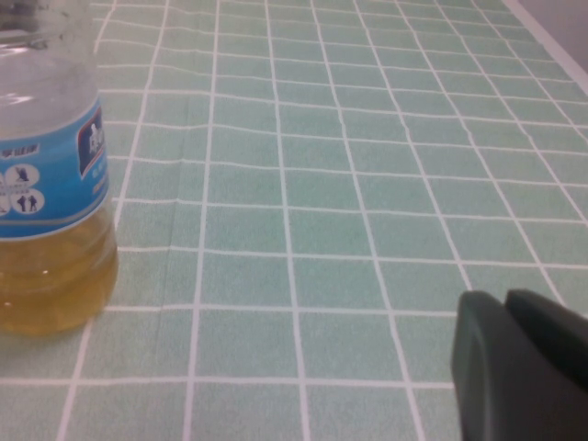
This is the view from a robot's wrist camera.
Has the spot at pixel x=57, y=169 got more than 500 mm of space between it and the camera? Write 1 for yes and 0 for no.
0

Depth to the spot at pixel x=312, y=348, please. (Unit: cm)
29.3

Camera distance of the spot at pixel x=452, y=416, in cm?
27.4

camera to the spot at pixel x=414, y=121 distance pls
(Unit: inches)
19.6

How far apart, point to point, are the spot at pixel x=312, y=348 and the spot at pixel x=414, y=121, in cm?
27.7

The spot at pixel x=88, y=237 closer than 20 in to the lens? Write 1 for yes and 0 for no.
1

